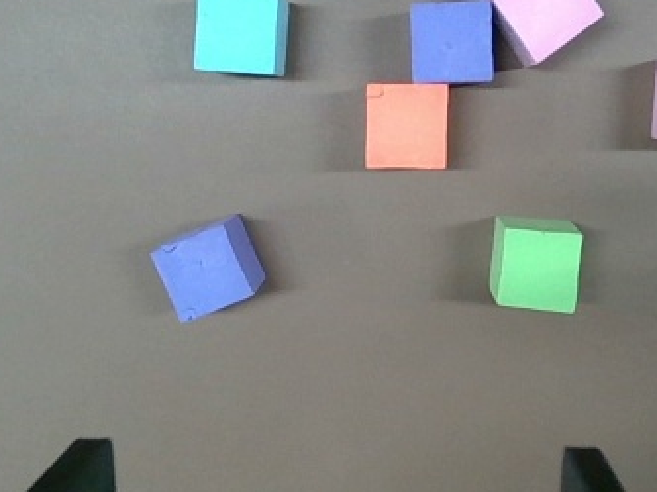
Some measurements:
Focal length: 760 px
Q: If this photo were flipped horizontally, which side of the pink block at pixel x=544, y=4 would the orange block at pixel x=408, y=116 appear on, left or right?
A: Right.
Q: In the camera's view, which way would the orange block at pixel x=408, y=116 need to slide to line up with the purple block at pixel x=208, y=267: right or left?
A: Left.
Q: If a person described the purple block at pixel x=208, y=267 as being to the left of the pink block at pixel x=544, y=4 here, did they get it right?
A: Yes.
